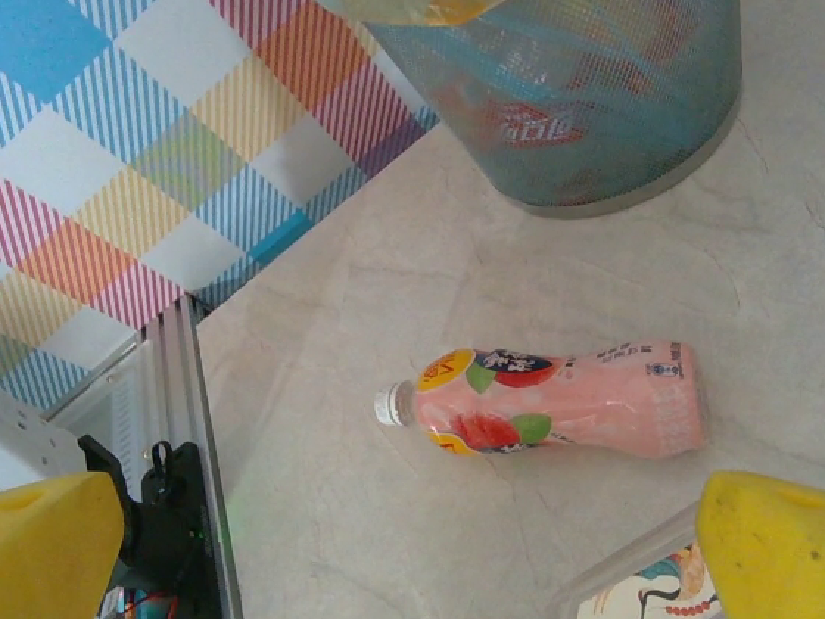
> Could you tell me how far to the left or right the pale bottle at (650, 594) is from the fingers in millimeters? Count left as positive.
-111
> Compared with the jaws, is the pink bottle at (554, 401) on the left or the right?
right
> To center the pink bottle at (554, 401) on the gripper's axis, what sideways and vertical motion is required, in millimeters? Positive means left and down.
[-86, 133]
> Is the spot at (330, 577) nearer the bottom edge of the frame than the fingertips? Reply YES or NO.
YES
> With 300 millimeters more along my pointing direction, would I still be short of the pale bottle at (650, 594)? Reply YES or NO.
NO
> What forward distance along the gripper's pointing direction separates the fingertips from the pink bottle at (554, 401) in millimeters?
200
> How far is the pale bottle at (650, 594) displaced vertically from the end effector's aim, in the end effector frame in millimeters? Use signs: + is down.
167
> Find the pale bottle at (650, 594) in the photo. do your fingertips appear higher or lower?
higher
